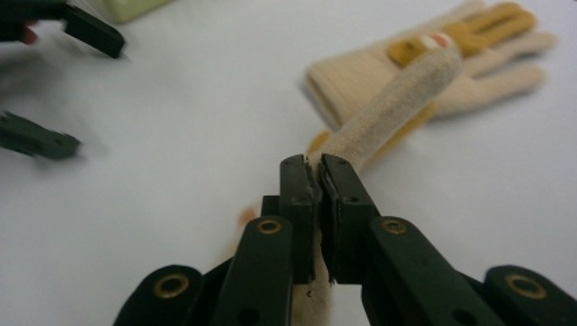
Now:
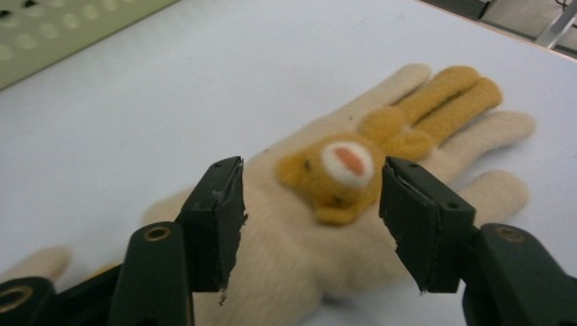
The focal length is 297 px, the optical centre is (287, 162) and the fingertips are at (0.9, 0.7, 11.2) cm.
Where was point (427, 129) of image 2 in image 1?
[485, 36]
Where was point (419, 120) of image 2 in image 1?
[479, 31]
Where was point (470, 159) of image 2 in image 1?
[512, 56]
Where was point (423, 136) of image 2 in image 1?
[482, 39]
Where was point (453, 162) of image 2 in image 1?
[500, 55]
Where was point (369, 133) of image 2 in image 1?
[447, 34]
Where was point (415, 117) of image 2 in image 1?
[476, 30]
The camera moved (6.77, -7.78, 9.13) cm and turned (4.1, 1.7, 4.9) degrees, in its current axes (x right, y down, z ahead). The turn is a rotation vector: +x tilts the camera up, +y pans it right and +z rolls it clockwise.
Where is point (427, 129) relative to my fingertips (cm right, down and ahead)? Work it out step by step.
In image 1: (485, 36)
Lens distortion: small
With the camera's turn undone = (485, 36) rotated by (-4.1, -1.7, -4.9) degrees = (457, 47)
Parallax in y = 47 - 129 = -82 px
Pixels from centre = 47 - 162 = -115 px
Depth = (focal length · move down - pixels from centre · move ahead) / parallax = (297 · (-7.78) - (-115) · 9.13) / (-82) = (-2310.66 - (-1049.95)) / (-82) = -1260.71 / (-82) = 15.4 cm
Right of the camera = (x - centre x) · depth / focal length = (427 - 287) · 15.4 / 297 = 7.3 cm
Down from the camera = (y - centre y) · depth / focal length = (129 - 162) · 15.4 / 297 = -1.7 cm
From the fingertips = (right, down, depth) - fingertips = (7.3, -1.7, 15.4) - (0.9, 0.7, 11.2) = (6.4, -2.4, 4.2) cm
Between the fingers? no
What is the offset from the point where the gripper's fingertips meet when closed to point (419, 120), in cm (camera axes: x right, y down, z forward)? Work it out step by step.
In image 1: (479, 31)
Lens distortion: small
With the camera's turn undone = (479, 31) rotated by (-4.1, -1.7, -4.9) degrees = (451, 43)
Parallax in y = 43 - 120 = -77 px
Pixels from centre = 43 - 162 = -119 px
Depth = (focal length · move down - pixels from centre · move ahead) / parallax = (297 · (-7.78) - (-119) · 9.13) / (-77) = (-2310.66 - (-1086.47)) / (-77) = -1224.19 / (-77) = 15.9 cm
Right of the camera = (x - centre x) · depth / focal length = (419 - 287) · 15.9 / 297 = 7.1 cm
Down from the camera = (y - centre y) · depth / focal length = (120 - 162) · 15.9 / 297 = -2.2 cm
From the fingertips = (right, down, depth) - fingertips = (7.1, -2.2, 15.9) - (0.9, 0.7, 11.2) = (6.2, -2.9, 4.7) cm
Between the fingers? no
